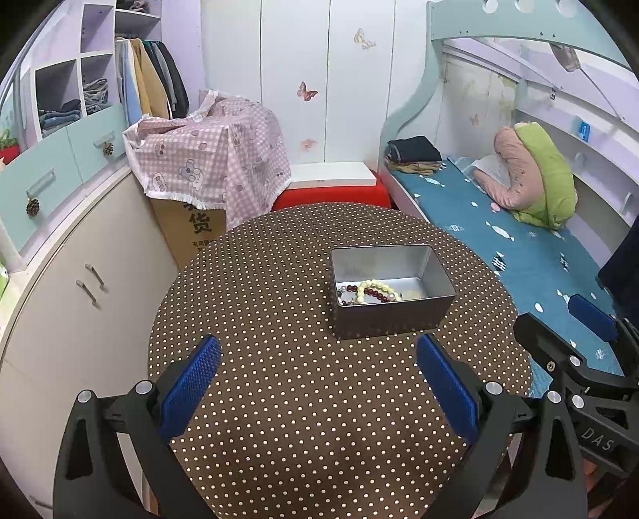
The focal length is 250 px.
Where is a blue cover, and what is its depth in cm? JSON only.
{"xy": [499, 239], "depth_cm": 92.5}
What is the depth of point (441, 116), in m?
1.357
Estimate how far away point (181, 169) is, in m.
0.781
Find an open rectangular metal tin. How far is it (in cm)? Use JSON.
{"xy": [389, 321], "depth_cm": 27.4}
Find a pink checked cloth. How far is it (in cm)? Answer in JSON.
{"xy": [208, 159], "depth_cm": 75.8}
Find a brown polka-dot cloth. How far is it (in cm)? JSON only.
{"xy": [279, 379], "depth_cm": 26.0}
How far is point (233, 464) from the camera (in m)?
0.182
